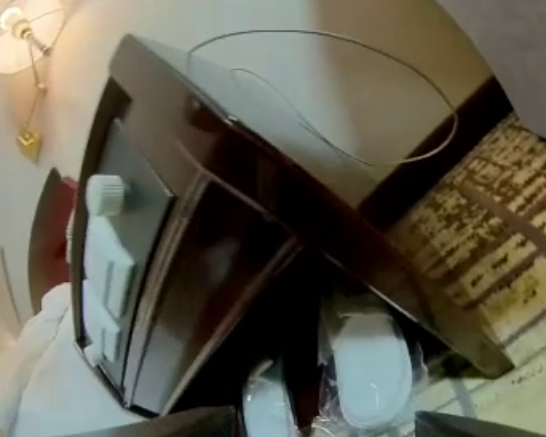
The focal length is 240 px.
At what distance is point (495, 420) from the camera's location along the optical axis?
132 mm

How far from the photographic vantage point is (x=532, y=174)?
310 mm

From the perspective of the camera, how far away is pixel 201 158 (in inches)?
5.57

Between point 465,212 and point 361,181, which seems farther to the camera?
point 361,181

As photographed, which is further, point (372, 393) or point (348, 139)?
point (348, 139)

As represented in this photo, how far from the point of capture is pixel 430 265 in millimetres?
410

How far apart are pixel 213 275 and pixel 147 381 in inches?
9.19

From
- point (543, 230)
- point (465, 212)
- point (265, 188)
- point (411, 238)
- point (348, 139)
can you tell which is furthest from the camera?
point (348, 139)

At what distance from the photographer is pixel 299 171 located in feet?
0.437

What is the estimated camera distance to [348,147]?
24.19 inches

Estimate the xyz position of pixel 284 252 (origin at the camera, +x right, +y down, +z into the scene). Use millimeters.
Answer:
(7, 22, 156)

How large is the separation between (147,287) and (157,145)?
0.381 feet

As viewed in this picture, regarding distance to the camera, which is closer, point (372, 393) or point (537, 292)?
point (372, 393)

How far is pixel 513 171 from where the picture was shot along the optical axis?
0.359 meters

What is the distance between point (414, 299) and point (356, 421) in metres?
0.135

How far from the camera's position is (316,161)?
2.109ft

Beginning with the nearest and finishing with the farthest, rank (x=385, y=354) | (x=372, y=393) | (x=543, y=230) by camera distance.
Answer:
1. (x=372, y=393)
2. (x=385, y=354)
3. (x=543, y=230)

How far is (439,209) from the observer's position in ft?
1.641

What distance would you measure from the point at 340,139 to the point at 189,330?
0.563 meters

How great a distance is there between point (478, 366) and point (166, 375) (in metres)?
0.369

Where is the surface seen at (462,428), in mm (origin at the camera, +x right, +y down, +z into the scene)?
(53, 58, 38)

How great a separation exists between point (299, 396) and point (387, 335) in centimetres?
22.0

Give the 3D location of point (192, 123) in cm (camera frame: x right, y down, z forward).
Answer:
(-4.6, -5.5, 14.3)
